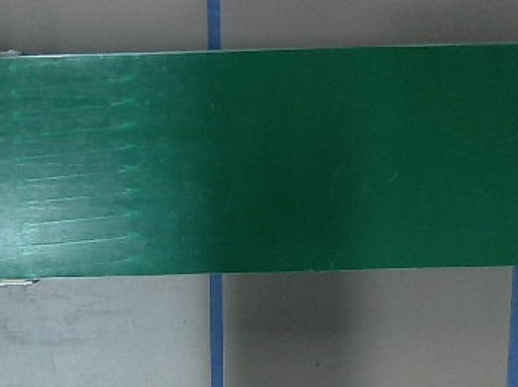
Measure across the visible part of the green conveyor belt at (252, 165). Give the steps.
Real size ≈ 14.5 cm
Edge pixels: (250, 51), (255, 270)
Size in the image = √((255 - 250)² + (270 - 51)²) = 219 px
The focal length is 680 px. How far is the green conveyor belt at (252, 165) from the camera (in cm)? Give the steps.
Depth = focal length · real size / size in the image = 680 · 14.5 / 219 = 45.0 cm
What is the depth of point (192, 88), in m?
0.45
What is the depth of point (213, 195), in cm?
45.9
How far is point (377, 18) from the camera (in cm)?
51.6
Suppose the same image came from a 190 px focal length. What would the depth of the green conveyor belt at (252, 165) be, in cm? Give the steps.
Depth = focal length · real size / size in the image = 190 · 14.5 / 219 = 12.6 cm
